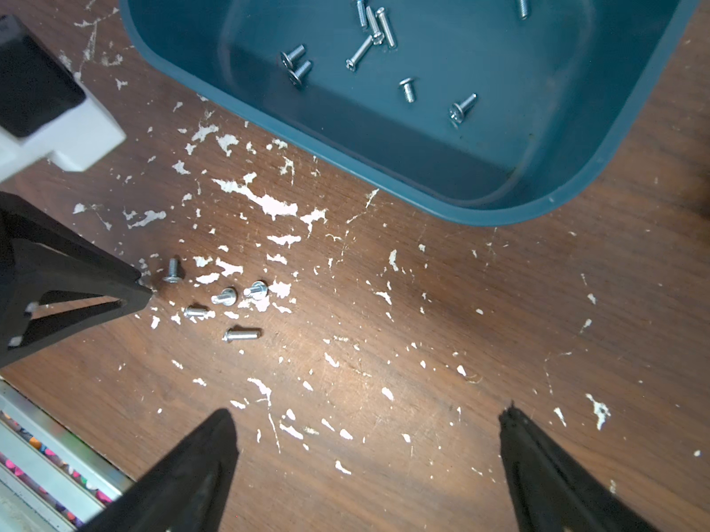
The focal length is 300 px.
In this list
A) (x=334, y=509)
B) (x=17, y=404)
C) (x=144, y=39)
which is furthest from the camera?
(x=17, y=404)

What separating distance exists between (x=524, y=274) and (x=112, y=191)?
0.987 feet

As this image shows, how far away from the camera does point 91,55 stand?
0.24m

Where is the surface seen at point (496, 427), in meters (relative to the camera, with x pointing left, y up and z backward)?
(-0.084, -0.089, -0.176)

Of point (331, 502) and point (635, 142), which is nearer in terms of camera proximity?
point (635, 142)

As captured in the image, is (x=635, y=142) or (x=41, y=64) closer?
(x=41, y=64)

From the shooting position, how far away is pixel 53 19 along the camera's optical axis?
24.9 centimetres

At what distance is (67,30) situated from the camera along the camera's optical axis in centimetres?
24.6

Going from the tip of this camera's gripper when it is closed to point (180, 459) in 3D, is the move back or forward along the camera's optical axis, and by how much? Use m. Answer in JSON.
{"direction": "back", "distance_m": 0.020}

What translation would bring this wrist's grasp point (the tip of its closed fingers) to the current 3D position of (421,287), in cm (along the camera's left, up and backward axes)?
(-3.8, 3.6, -8.9)

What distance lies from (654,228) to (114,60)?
1.260 ft

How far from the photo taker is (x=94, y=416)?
24.2 cm

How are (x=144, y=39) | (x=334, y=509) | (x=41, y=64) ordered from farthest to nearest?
1. (x=334, y=509)
2. (x=144, y=39)
3. (x=41, y=64)

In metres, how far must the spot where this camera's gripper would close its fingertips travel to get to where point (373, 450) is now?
0.12

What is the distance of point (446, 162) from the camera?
17.8 cm

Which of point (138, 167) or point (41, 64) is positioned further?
point (138, 167)

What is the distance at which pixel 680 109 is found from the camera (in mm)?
153

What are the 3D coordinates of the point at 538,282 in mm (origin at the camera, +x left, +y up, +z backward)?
(-106, -9, -170)

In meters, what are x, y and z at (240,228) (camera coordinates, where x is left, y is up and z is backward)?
(0.080, 0.025, -0.212)

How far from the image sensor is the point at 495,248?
0.17 m

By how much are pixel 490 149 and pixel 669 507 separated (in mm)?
206

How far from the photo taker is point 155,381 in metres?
0.23

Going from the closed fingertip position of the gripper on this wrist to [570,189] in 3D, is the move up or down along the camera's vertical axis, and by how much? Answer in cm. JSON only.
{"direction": "up", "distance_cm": 7.5}

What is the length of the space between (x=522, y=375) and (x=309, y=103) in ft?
0.68

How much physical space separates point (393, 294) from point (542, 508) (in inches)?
4.92

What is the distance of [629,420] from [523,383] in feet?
0.18

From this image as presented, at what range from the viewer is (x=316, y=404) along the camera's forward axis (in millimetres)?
201
